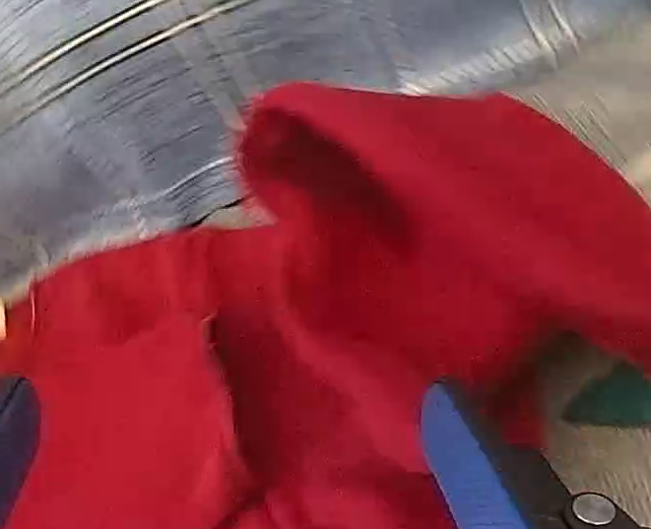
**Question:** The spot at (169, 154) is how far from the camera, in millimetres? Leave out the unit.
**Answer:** 287

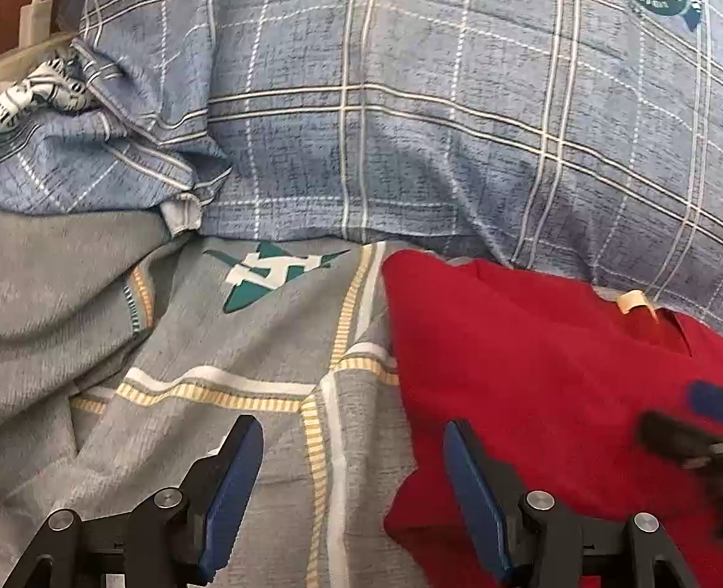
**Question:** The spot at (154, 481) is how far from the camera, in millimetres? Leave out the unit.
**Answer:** 125

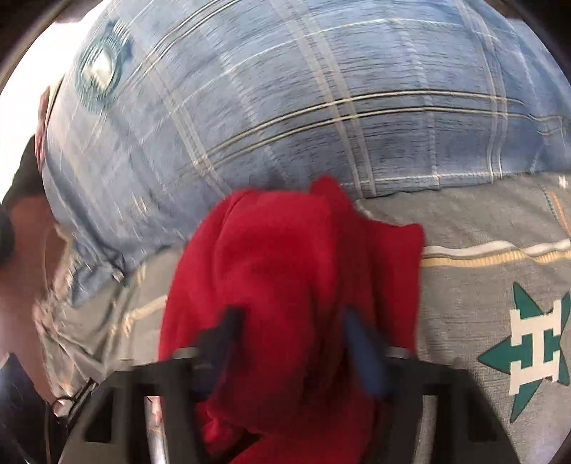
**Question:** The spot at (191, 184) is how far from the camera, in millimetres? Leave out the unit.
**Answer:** 255

